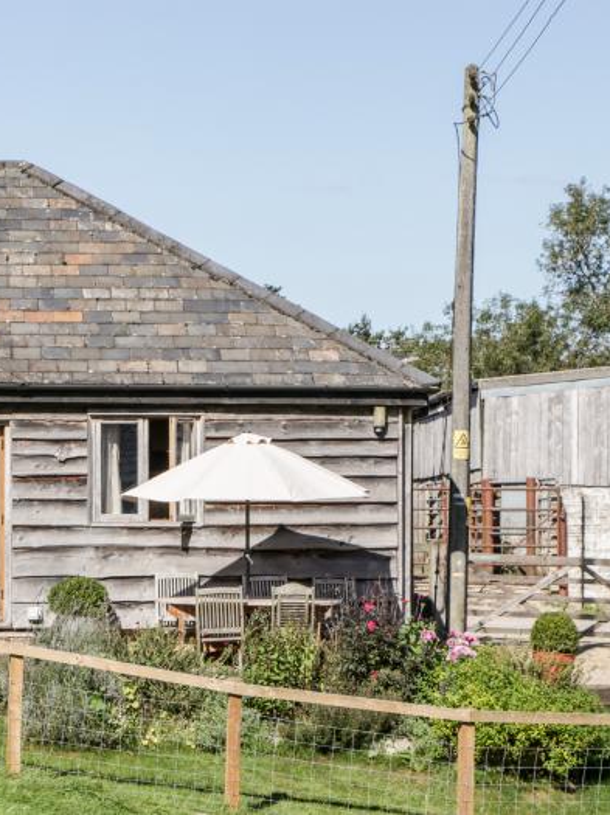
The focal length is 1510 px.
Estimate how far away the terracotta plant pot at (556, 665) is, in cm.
1247.7
